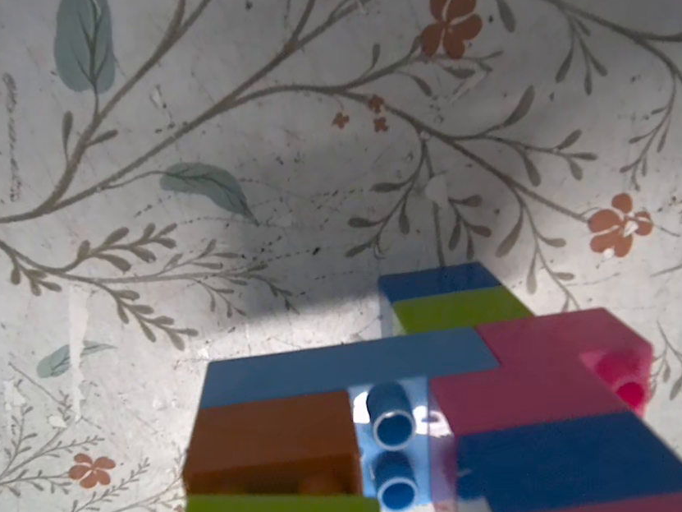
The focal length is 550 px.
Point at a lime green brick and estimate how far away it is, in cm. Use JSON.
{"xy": [471, 307], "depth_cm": 14.0}
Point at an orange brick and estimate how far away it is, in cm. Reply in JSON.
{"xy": [263, 447], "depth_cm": 10.1}
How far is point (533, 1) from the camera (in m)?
0.140
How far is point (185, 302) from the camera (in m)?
0.162
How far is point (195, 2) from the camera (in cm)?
13.3
